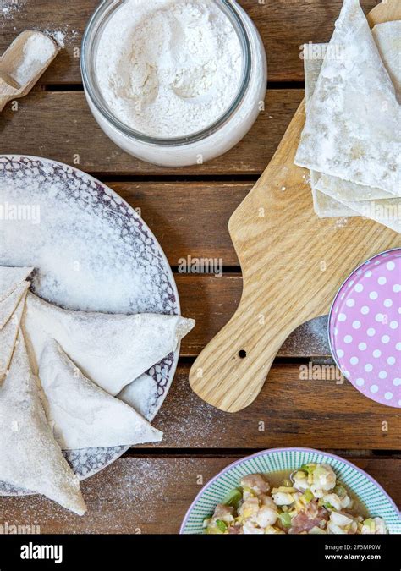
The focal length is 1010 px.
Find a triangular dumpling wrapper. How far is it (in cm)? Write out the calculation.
Pixel: (104, 340)
Opposite edges: (24, 330), (175, 348)
Size in pixels = sqrt((175 - 24)^2 + (348 - 330)^2) = 152 px
Physical size ≈ 12.0 cm
Depth = focal length * physical size / size in pixels = 1010 * 12.0 / 152 = 79.7 cm
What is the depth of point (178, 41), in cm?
78.1
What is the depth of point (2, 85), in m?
0.803
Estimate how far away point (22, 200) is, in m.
0.813
